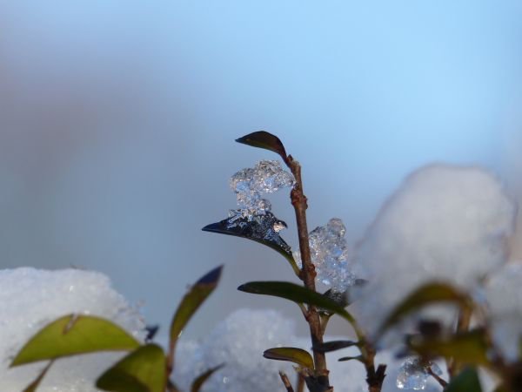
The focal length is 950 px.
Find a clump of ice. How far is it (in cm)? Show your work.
Position in the image: (434, 236)
Opposite edges: (358, 304), (502, 185)
Apparent span = √((502 - 358)² + (304 - 185)²) = 187 px
Actual span ≈ 5.4 cm
Depth = focal length · actual span / apparent span = 950 · 5.4 / 187 = 27.4 cm
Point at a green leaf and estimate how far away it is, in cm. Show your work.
Position in the image: (75, 339)
Opposite edges: (18, 352), (126, 332)
Apparent span = √((126 - 18)² + (352 - 332)²) = 110 px
Actual span ≈ 3.2 cm
Depth = focal length · actual span / apparent span = 950 · 3.2 / 110 = 27.6 cm
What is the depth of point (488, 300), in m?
0.262
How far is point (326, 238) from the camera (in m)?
0.401
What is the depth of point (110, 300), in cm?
33.3
